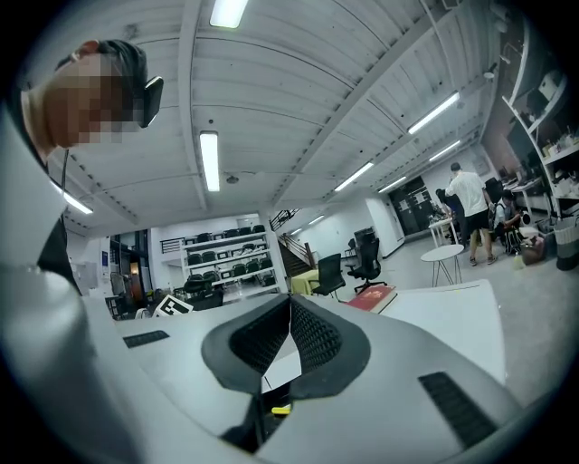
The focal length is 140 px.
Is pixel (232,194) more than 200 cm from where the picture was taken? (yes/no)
yes
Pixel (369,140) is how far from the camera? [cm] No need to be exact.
Somewhere near 246 cm.
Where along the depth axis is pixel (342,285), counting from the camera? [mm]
Close to 2179 mm.
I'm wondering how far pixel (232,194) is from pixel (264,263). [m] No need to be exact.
Estimated: 1.86 m.
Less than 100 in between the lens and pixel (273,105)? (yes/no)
yes
